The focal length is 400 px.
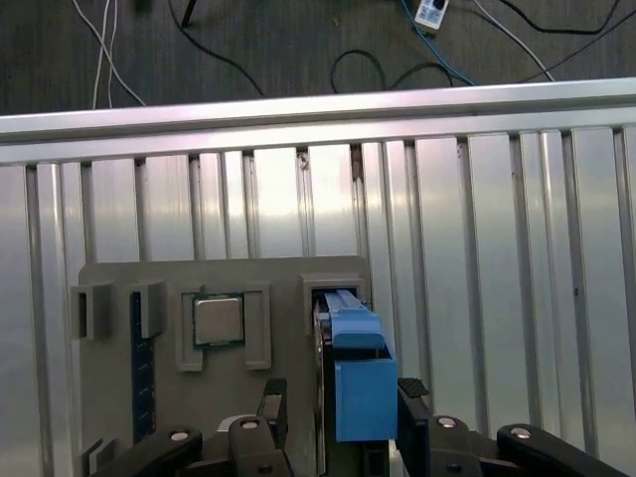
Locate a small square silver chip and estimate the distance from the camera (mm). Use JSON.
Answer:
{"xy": [219, 319], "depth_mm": 269}

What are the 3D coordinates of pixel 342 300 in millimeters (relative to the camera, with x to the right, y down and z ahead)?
(14, 31, 213)

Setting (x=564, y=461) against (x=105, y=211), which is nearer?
(x=564, y=461)

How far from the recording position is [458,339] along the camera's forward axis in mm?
291

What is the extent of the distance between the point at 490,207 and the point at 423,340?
11.1 cm

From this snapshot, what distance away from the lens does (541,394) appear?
0.290m

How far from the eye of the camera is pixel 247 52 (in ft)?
3.749

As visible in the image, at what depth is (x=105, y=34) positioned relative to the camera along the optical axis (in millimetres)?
1140

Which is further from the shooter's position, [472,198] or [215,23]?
[215,23]

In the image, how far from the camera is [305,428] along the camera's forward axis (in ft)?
0.905

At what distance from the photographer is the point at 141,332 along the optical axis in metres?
0.261

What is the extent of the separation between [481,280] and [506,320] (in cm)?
3.5

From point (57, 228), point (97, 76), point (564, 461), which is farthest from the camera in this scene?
point (97, 76)

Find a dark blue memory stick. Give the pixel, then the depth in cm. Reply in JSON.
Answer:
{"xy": [136, 368], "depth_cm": 25.6}

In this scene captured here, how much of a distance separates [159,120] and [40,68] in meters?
1.172

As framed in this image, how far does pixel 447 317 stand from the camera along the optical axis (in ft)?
0.956

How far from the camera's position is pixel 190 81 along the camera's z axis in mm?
1140

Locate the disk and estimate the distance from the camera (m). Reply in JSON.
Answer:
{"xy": [356, 383], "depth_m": 0.129}

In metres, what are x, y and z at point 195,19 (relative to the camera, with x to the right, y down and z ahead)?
(-0.352, -0.654, 1.142)

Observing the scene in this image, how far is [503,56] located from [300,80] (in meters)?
0.609
